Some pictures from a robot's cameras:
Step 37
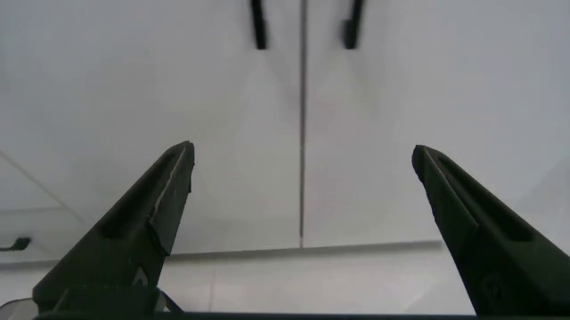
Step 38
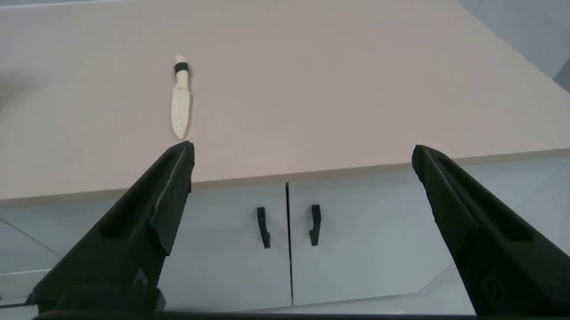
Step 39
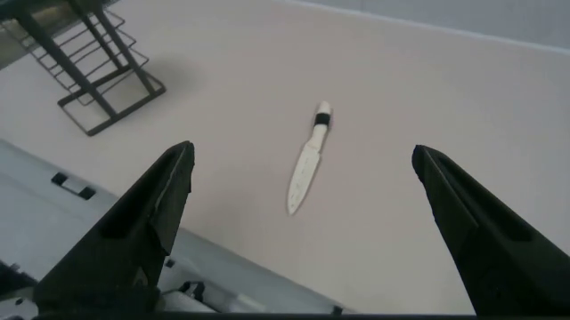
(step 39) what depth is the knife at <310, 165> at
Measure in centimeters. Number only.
42
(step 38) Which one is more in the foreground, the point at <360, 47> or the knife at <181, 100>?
knife at <181, 100>
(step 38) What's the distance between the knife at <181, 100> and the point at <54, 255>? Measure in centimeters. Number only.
33
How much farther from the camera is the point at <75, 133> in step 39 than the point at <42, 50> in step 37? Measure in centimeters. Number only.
23
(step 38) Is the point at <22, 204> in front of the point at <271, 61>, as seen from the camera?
Yes
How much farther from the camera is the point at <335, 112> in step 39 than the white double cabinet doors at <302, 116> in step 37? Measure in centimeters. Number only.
17
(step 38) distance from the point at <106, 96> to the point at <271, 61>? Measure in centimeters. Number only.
28
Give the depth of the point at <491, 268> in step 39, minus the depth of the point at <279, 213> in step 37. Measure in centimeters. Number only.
-38
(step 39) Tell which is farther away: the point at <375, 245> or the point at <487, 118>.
point at <487, 118>
